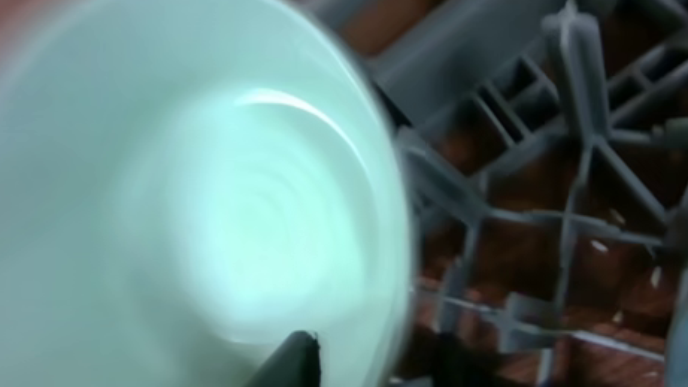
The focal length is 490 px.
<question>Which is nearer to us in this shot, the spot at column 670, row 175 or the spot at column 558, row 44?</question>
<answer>The spot at column 558, row 44 is closer to the camera.</answer>
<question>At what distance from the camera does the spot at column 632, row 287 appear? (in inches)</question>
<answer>6.7 in from the camera.</answer>
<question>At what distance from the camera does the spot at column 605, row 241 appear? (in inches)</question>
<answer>Depth: 7.1 in.</answer>
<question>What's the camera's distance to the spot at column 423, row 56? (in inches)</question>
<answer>Looks like 7.1 in.</answer>
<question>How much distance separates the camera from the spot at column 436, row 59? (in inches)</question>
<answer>7.2 in from the camera.</answer>
